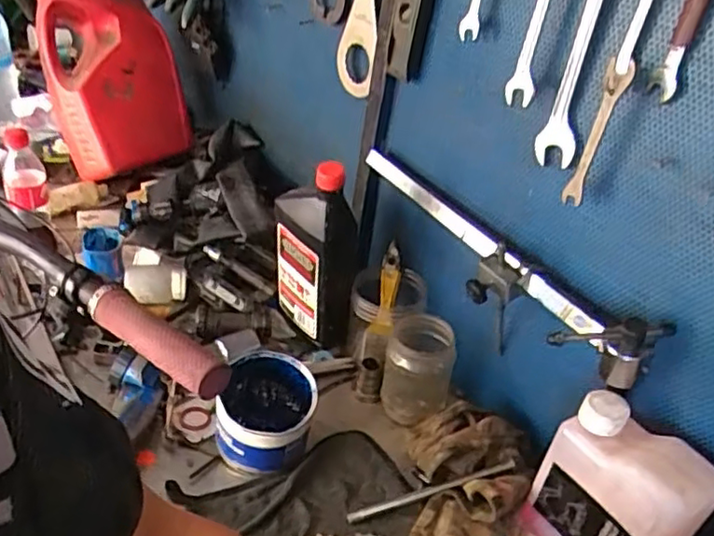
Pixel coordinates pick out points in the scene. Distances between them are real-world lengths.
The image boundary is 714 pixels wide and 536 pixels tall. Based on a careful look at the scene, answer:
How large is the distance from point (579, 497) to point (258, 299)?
0.463 metres

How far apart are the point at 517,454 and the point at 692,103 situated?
1.179 feet

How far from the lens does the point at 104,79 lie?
1051mm

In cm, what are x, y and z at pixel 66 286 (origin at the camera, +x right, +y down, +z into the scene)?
(-23.7, 1.5, 51.9)

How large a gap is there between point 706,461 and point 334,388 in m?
0.399

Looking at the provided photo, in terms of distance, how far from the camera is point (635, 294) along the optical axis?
56.5 cm

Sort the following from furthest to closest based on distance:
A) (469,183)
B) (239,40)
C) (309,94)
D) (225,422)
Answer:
1. (239,40)
2. (309,94)
3. (469,183)
4. (225,422)

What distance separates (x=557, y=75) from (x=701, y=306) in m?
0.226

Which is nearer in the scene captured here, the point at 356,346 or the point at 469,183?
the point at 469,183

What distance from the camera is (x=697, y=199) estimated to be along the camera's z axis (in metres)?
0.511

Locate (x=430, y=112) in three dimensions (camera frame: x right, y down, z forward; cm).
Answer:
(7.7, -16.5, 73.5)

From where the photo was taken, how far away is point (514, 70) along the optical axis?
609 mm

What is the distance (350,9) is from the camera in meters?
0.782

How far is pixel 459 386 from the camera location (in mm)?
806

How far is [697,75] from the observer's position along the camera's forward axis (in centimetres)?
49.6

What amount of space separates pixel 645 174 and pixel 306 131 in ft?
1.726

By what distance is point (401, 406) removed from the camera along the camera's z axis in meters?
0.736

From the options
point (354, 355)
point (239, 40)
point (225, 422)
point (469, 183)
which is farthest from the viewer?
point (239, 40)

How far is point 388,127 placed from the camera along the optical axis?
31.43 inches

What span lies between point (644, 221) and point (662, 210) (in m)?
0.016

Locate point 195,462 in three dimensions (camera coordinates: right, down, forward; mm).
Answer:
(-173, 209, 673)

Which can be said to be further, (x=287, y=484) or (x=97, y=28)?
(x=97, y=28)
